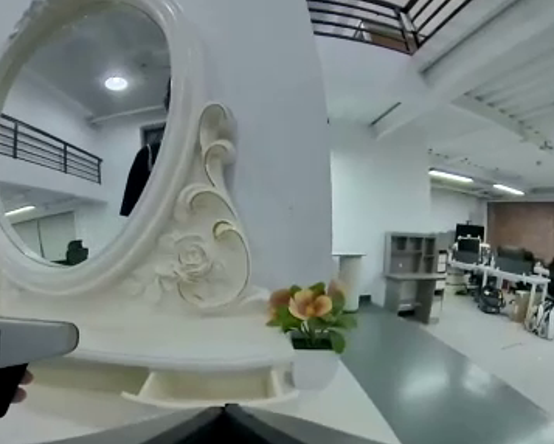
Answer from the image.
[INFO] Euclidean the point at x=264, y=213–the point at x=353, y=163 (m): 3.58
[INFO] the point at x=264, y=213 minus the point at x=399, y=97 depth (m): -2.43
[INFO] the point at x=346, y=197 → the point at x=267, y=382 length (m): 3.57
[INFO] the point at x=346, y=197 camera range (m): 3.61
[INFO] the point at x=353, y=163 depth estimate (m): 3.66
